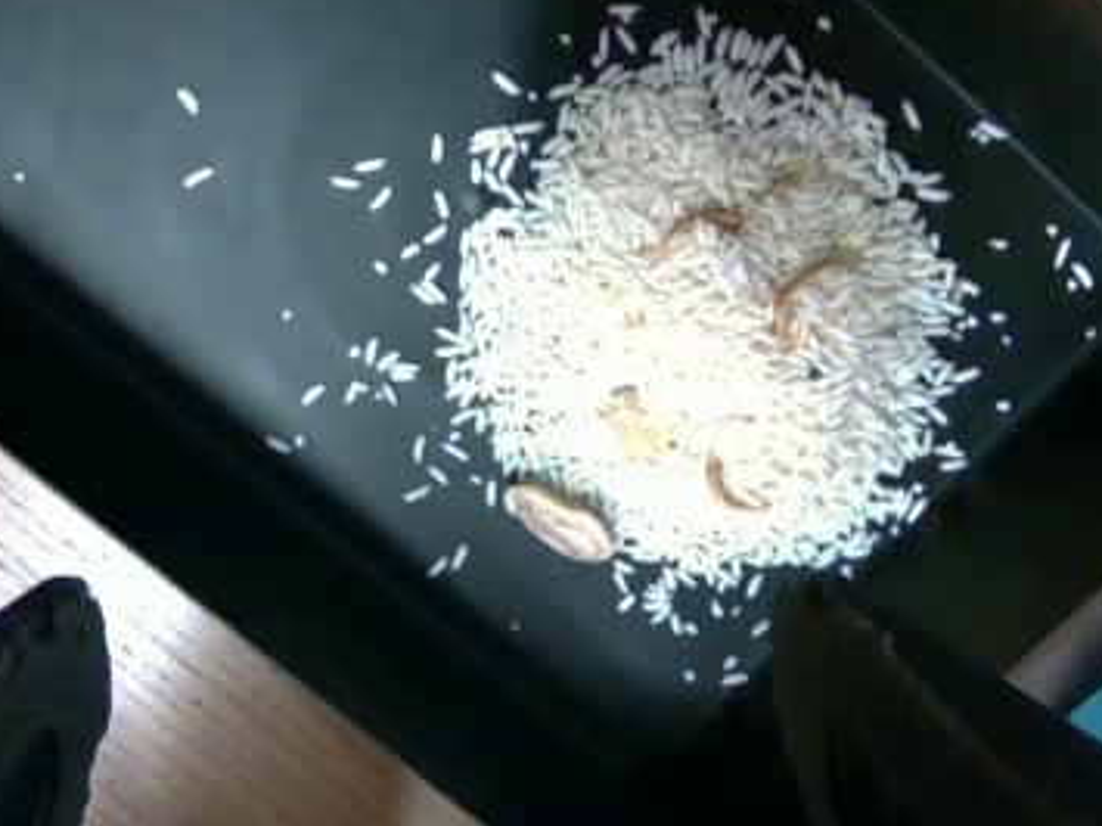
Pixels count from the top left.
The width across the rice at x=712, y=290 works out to 10.7 cm.
